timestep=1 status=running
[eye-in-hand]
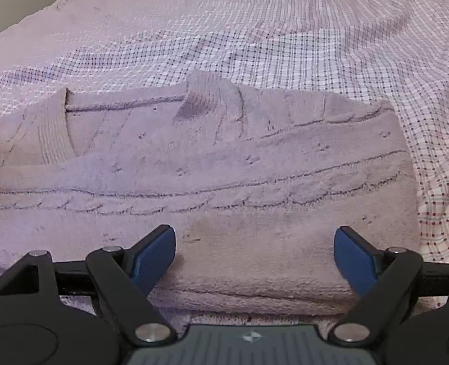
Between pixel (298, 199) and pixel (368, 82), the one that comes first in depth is pixel (298, 199).
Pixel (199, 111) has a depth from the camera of 11.4 inches.
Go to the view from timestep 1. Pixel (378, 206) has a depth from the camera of 7.1 inches.
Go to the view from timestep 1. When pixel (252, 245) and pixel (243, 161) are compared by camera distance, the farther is pixel (243, 161).
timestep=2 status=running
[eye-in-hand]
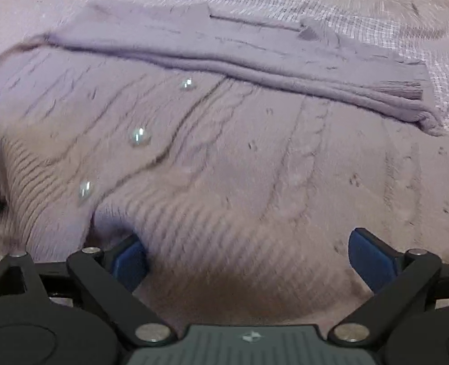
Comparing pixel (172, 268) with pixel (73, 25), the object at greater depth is pixel (73, 25).
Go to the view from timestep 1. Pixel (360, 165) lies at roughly 8.1 inches from the camera.
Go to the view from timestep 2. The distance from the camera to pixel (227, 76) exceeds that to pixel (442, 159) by 3.2 inches.
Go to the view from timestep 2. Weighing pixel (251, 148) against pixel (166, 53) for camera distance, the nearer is pixel (251, 148).
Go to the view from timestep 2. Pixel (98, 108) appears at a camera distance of 9.8 inches.
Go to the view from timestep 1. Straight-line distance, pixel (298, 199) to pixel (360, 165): 1.9 inches.
